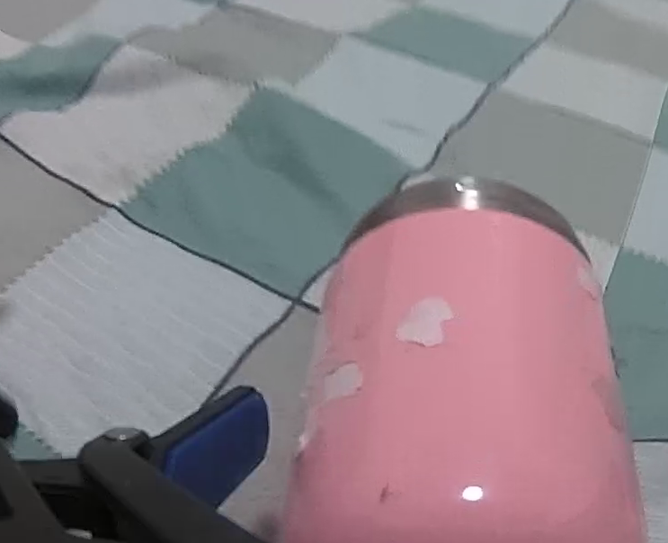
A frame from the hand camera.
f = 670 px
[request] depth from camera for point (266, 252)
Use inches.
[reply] Close to 10.4 in.
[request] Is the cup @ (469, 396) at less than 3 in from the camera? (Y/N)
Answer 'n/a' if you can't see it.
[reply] N
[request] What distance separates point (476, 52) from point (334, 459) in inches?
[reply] I'd say 13.7 in.
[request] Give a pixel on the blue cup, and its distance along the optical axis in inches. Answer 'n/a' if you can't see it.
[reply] n/a
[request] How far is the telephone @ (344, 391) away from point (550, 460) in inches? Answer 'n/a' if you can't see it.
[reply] n/a
